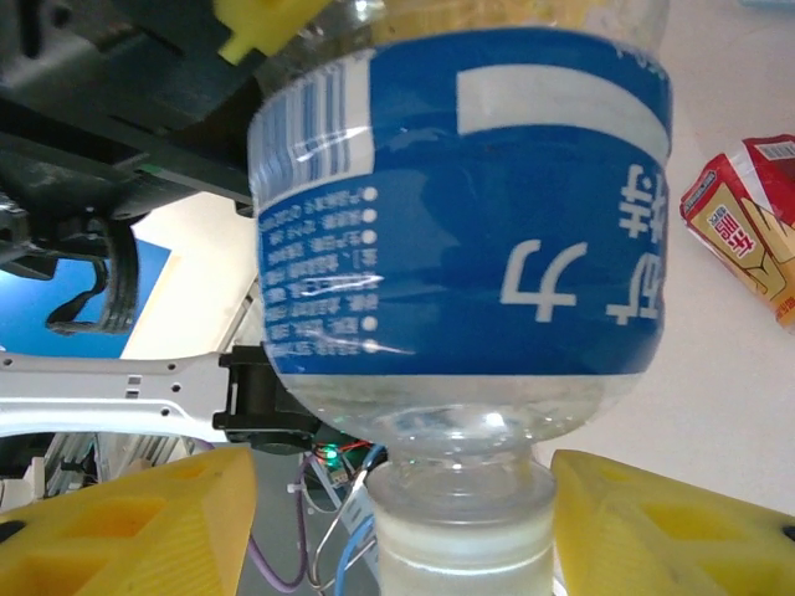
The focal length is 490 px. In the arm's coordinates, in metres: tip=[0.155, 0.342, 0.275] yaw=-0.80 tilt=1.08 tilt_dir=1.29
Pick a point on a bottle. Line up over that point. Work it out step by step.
Bottle: pixel (460, 155)
Spot straight below the gripper: (715, 496)
Offset right in the image ≈ 0.041 m, after correcting for the viewing angle (in raw pixels, the point is left of the landing spot)
Offset up in the image ≈ 0.031 m
Image right, in the arm's axes = (cos(yaw), sin(yaw)) = (cos(-0.80), sin(-0.80)) = (0.697, -0.717)
Image up, in the arm's axes = (-sin(yaw), cos(yaw)) = (0.717, 0.697)
Move = offset right × image right + offset up × image up = 0.041 × (0.697, -0.717) + 0.031 × (0.717, 0.697) = (0.051, -0.008) m
Target = tip + move = (0.155, 0.342) + (0.051, -0.008) = (0.206, 0.334) m
Distance to move = √(0.051² + (-0.008)²) = 0.052 m
Lined up before moving (within 0.02 m)? 0.052 ≥ 0.02, so no
